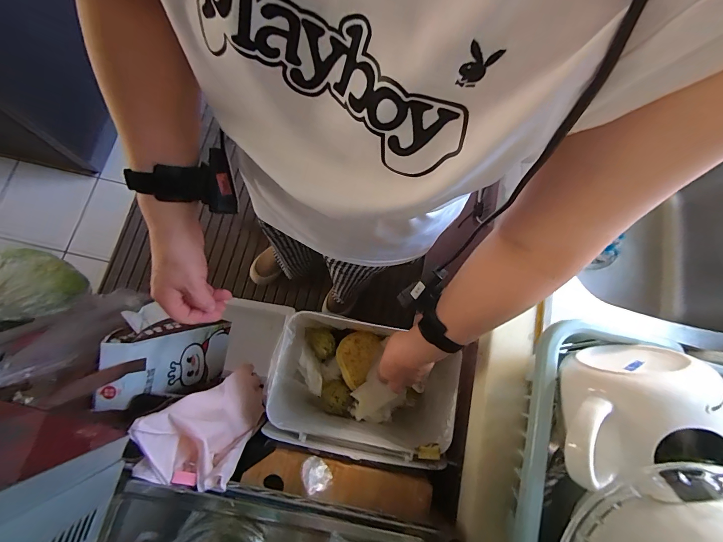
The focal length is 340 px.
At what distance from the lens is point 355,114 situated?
0.713 ft

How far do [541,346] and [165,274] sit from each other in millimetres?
393

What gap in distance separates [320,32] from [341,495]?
19.71 inches

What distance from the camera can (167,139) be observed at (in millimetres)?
329

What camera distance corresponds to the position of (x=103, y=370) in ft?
1.747

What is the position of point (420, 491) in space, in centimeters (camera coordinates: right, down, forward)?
(8.0, 30.1, 46.1)

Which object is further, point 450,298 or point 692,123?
point 450,298

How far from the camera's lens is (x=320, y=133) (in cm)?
24.3

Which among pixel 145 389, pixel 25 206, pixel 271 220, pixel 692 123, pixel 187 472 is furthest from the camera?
pixel 25 206

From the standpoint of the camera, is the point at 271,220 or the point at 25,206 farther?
the point at 25,206

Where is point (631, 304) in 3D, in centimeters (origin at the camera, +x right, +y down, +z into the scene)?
(60.1, 7.4, 75.4)

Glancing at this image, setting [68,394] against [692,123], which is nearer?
[692,123]

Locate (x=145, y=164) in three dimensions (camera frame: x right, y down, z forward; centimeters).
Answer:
(-20.9, -10.3, 32.7)

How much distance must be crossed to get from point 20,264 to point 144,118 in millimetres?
613

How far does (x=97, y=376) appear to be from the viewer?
522 mm

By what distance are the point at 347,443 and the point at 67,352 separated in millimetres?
490

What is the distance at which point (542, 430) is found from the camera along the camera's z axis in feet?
0.974

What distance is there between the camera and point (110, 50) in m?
0.277

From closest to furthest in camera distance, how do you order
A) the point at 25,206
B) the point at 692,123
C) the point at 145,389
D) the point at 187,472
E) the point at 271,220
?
the point at 692,123, the point at 187,472, the point at 271,220, the point at 145,389, the point at 25,206

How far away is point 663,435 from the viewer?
24.4 centimetres

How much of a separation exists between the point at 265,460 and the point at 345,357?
0.743 feet

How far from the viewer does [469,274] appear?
1.233 ft

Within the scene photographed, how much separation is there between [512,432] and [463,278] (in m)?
0.211
